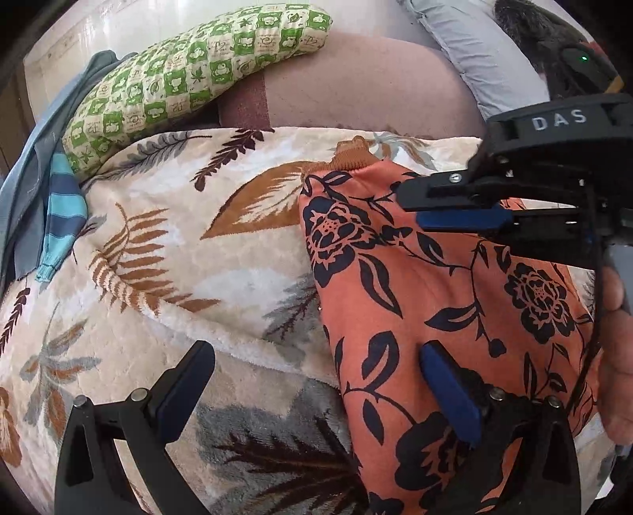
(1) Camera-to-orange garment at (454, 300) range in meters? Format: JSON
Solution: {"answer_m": 0.117}
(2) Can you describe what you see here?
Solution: Black grippers are held over an orange floral cloth lying on a cream leaf-print blanket, with a green checked pillow and other fabrics behind.
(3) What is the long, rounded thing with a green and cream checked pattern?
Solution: It looks like a pillow in a green and cream checked cover.
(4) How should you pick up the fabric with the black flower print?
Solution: Pinch an edge gently and lift slowly.
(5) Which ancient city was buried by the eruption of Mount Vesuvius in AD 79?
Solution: Pompeii
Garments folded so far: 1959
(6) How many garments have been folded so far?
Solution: 1959 garments
